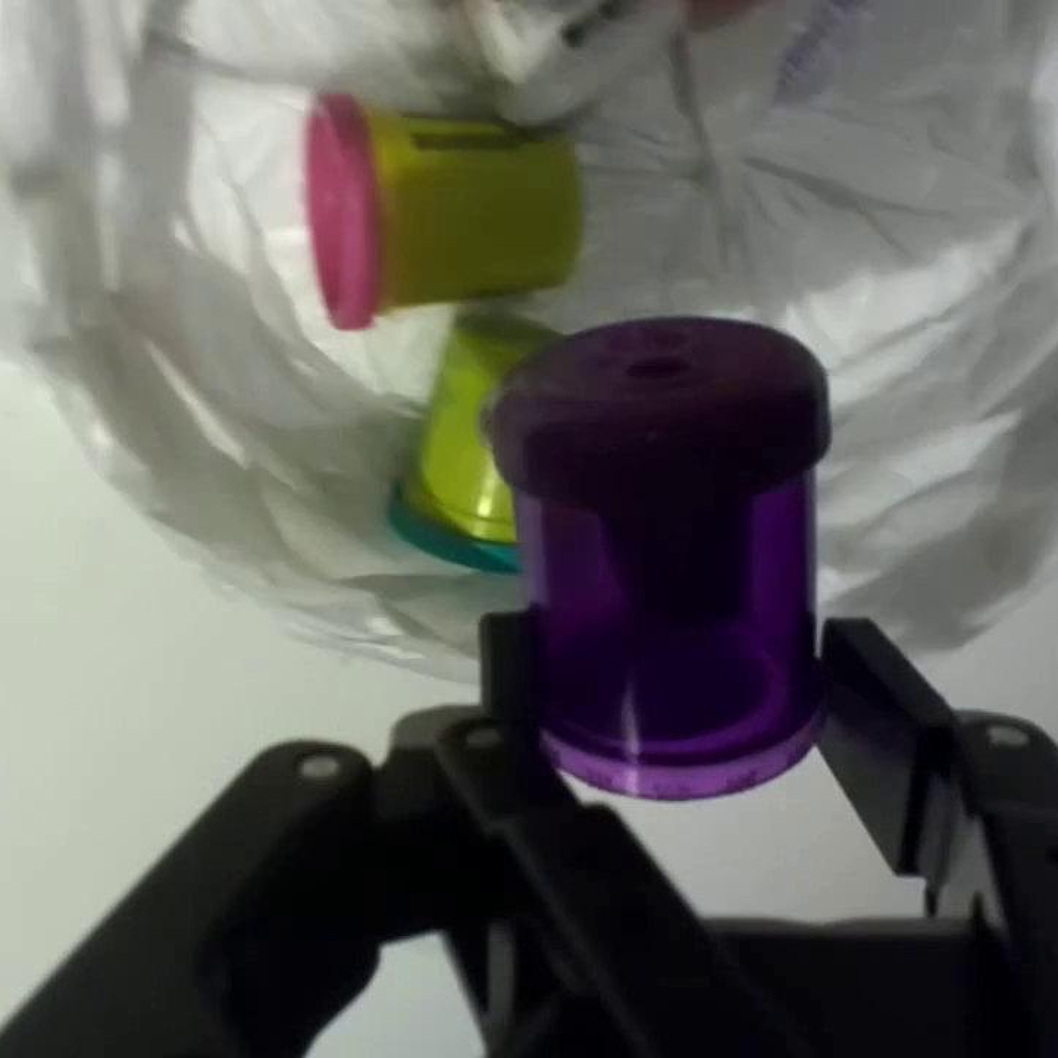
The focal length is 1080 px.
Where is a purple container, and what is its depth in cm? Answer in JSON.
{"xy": [663, 557], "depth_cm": 14.5}
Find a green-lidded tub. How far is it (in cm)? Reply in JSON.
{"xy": [465, 454], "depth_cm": 25.4}
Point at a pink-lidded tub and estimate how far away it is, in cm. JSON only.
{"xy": [475, 215], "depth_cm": 22.9}
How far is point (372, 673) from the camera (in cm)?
35.4
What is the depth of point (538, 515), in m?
0.151
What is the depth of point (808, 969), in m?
0.091
